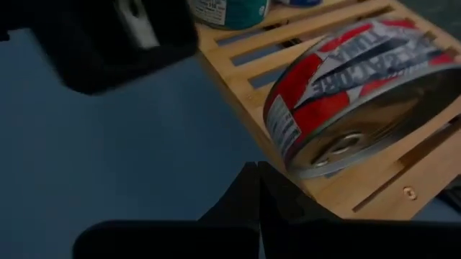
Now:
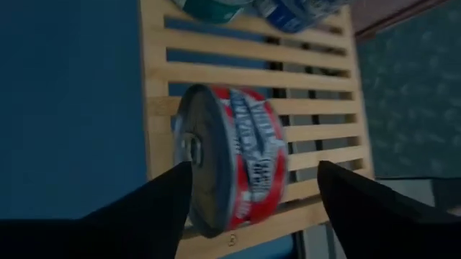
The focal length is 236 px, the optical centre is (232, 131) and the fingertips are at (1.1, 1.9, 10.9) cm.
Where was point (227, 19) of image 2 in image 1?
[262, 14]
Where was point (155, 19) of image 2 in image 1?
[209, 44]
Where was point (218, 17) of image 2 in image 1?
[255, 15]
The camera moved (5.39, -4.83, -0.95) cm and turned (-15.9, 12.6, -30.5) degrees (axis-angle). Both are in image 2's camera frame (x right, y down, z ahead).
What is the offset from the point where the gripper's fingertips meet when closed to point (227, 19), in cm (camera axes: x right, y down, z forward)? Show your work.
Same point in image 1: (262, 14)
Lens distortion: small
With the camera's turn undone = (262, 14) rotated by (15.9, -12.6, 30.5) degrees = (295, -49)
Shift in x = 295 - 227 = 68 px
Pixels from centre = 295 - 232 = 63 px
Depth = (focal length * move right - pixels from centre * move ahead) / shift = (236 * 5.39 - 63 * (-0.95)) / 68 = (1272.04 - (-59.85)) / 68 = 1331.89 / 68 = 19.6 cm
Right of the camera = (x - centre x) * depth / focal length = (227 - 232) * 19.6 / 236 = -0.4 cm
Down from the camera = (y - centre y) * depth / focal length = (19 - 131) * 19.6 / 236 = -9.3 cm
From the fingertips = (right, down, depth) - fingertips = (-0.4, -9.3, 19.6) - (1.1, 1.9, 10.9) = (-1.5, -11.2, 8.7) cm
If I closed now, would that point be between the fingertips? no
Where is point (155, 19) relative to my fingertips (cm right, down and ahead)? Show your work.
Same point in image 1: (209, 44)
Lens distortion: small
With the camera's turn undone = (209, 44) rotated by (15.9, -12.6, 30.5) degrees = (226, -56)
Shift in y = -56 - 19 = -75 px
Pixels from centre = -56 - 131 = -187 px
Depth = (focal length * move down - pixels from centre * move ahead) / shift = (236 * (-4.83) - (-187) * (-0.95)) / (-75) = (-1139.88 - 177.65) / (-75) = -1317.53 / (-75) = 17.6 cm
Right of the camera ~ -5.8 cm
Down from the camera ~ -8.5 cm
From the fingertips = (right, down, depth) - fingertips = (-5.8, -8.5, 17.6) - (1.1, 1.9, 10.9) = (-6.9, -10.4, 6.7) cm
If I closed now, would that point be between the fingertips? no
